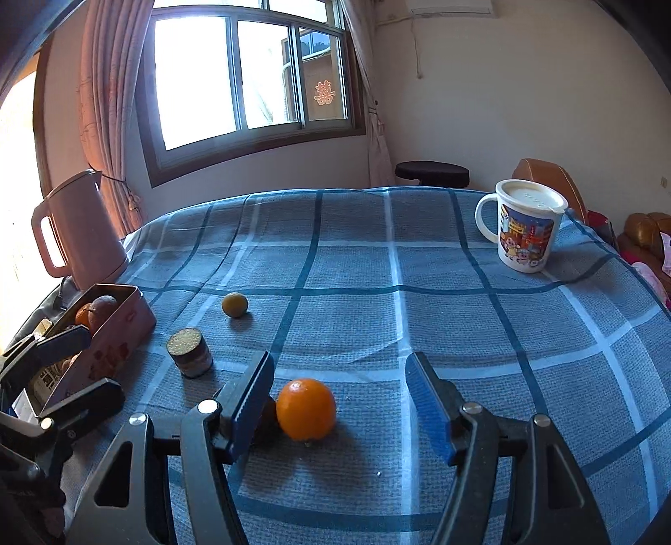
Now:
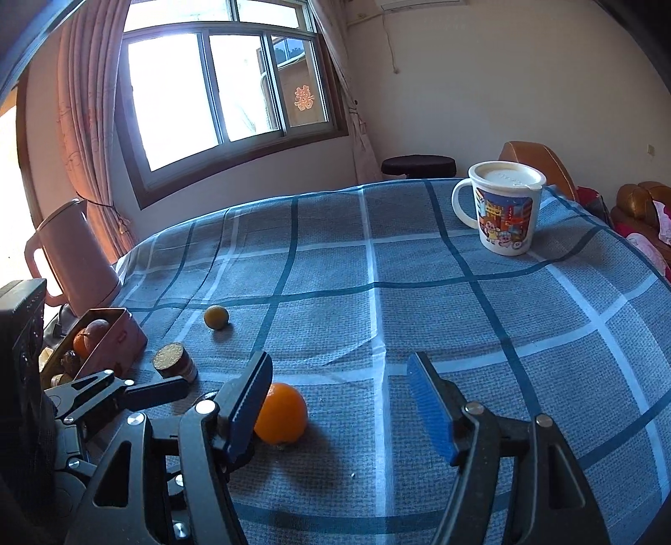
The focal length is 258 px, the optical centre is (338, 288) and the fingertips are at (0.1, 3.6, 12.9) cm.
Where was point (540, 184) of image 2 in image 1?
[563, 208]
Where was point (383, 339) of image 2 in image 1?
[409, 342]
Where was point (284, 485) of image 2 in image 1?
[309, 483]
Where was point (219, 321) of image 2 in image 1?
[238, 309]
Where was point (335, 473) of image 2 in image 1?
[360, 471]
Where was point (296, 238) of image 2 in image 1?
[318, 233]
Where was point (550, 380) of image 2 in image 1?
[559, 394]
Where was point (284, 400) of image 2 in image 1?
[311, 395]
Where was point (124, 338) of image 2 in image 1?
[133, 317]
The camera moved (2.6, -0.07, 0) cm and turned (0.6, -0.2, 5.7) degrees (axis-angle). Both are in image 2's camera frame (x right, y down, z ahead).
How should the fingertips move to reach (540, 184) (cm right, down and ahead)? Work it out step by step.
Same point in image 1: (563, 208)
Lens distortion: too large to triangulate
Depth by eye: about 19.5 cm
Right of the camera: about 21.7 cm
Down from the camera: about -11.2 cm
From the fingertips = (right, down, depth) - fingertips = (21.7, -11.2, 19.5) - (0.1, 3.6, 12.9) = (21.6, -14.8, 6.6) cm
Between the fingers? no
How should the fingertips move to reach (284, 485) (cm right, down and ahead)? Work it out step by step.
Same point in image 1: (309, 483)
Lens distortion: too large to triangulate
Depth by eye: about 11.5 cm
Right of the camera: about -3.1 cm
Down from the camera: about 11.4 cm
From the fingertips = (right, down, depth) - fingertips = (-3.1, 11.4, 11.5) - (0.1, 3.6, 12.9) = (-3.2, 7.8, -1.4) cm
Between the fingers? no
